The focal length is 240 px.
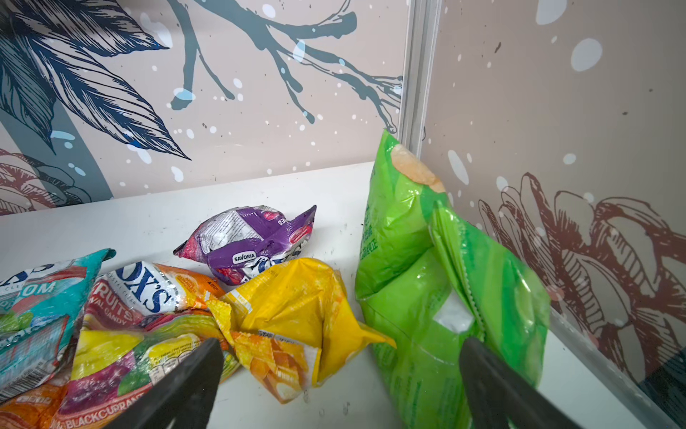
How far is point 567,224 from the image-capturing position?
0.814 ft

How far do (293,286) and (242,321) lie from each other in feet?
0.139

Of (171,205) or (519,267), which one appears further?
(171,205)

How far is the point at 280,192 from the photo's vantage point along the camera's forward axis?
42.5cm

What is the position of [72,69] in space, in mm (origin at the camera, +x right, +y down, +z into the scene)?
(-392, -192, 349)

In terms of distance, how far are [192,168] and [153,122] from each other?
8.9cm

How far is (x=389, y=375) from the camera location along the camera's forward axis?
151 millimetres

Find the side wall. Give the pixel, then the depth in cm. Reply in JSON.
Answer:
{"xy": [556, 111], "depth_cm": 23.8}

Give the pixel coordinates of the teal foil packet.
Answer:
(48, 293)

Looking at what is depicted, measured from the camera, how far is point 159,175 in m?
0.441

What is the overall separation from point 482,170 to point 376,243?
251 millimetres

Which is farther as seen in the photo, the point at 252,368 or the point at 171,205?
the point at 171,205

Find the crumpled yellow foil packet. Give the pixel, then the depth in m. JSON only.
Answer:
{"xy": [293, 308], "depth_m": 0.170}

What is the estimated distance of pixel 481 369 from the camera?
80 millimetres

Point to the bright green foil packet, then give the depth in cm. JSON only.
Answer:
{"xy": [408, 260], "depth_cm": 17.8}

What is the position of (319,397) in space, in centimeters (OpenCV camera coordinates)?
(-1.7, 12.7, 17.6)

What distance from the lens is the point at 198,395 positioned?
0.262 feet

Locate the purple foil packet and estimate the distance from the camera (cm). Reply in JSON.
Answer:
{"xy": [252, 245], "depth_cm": 24.1}

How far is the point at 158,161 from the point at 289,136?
23.6 cm

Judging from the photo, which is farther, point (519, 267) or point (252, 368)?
point (252, 368)

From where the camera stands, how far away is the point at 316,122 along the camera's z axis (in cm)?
47.0

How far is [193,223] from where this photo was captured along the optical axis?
0.360m
